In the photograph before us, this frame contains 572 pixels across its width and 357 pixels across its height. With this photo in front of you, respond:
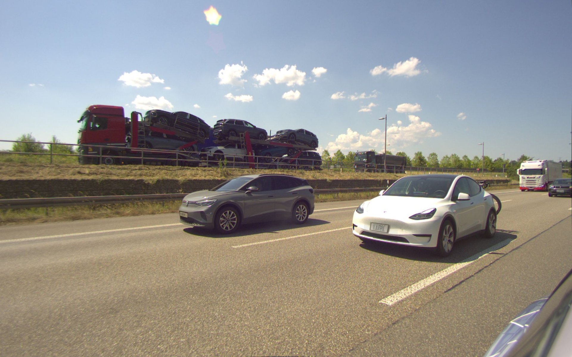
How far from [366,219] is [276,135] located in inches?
790

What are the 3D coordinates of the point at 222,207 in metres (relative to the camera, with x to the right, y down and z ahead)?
(-1.60, 0.83, 7.87)

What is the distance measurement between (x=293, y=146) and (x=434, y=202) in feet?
70.1

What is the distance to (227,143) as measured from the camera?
23140mm

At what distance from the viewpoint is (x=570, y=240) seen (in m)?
7.03

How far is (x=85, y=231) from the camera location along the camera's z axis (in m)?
7.97

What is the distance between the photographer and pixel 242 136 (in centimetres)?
2346

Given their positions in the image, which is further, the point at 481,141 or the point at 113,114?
the point at 481,141

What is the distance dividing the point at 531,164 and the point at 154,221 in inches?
1755

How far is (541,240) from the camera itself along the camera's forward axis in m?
7.06

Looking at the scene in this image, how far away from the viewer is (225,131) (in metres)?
22.8

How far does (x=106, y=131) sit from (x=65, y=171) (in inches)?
175

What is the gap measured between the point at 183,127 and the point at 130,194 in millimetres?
7118

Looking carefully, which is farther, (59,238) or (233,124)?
(233,124)

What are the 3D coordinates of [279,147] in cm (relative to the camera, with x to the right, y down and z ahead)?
(-22, -241, 2632)

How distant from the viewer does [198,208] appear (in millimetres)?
8304

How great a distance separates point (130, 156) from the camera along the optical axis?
1624 cm

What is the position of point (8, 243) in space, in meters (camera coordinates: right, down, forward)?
(-6.22, 1.49, 6.72)

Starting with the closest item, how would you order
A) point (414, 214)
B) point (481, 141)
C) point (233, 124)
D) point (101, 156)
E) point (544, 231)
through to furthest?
point (414, 214) < point (544, 231) < point (101, 156) < point (233, 124) < point (481, 141)

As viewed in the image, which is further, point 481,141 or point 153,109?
point 481,141

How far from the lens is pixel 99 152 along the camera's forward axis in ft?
56.5

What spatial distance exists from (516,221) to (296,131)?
19692 mm

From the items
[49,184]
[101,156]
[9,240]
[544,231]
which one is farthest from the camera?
[101,156]
